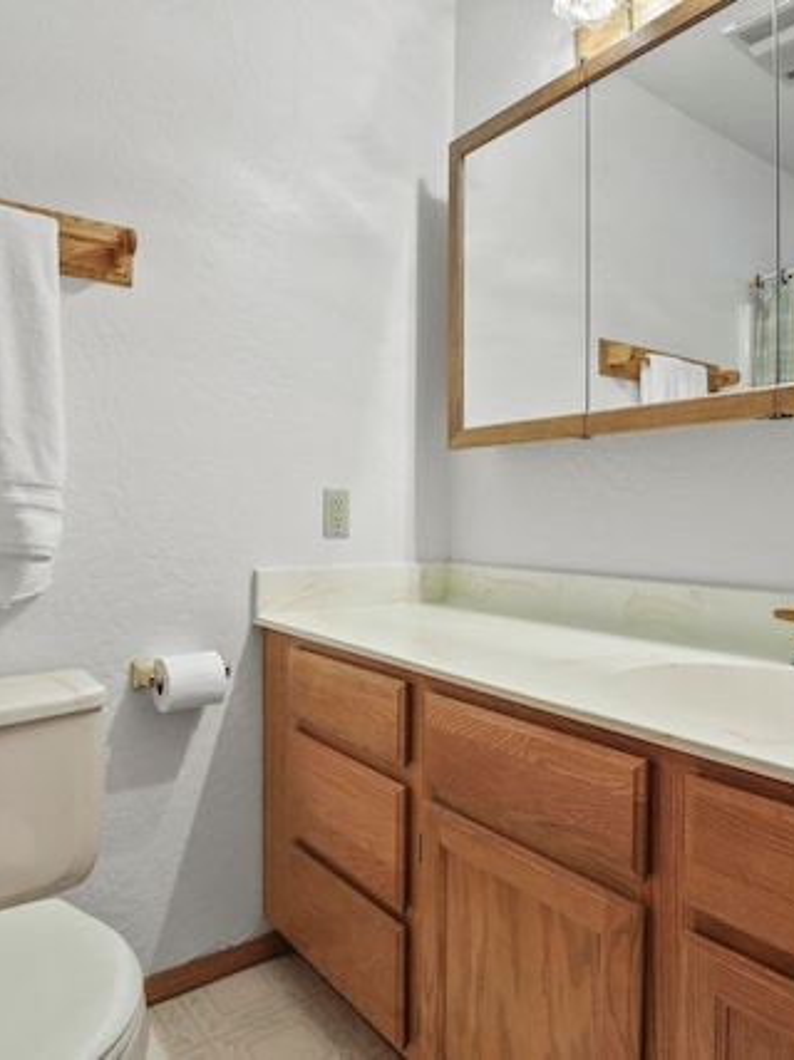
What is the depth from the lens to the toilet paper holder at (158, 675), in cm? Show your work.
Edge pixels: (128, 678), (231, 669)
Physical span across the view ≈ 20.4 cm
Span in the image = √((231 − 128)² + (678 − 669)²) = 103 px
Focal length ≈ 740 px
Distance from the camera = focal length × physical span / span in the image = 740 × 20.4 / 103 = 146.6 cm
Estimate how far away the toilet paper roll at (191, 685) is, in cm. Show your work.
Edge pixels: (154, 681), (230, 681)
Physical span across the view ≈ 14.9 cm
Span in the image = 230 − 154 = 76 px
Distance from the camera = focal length × physical span / span in the image = 740 × 14.9 / 76 = 145.1 cm
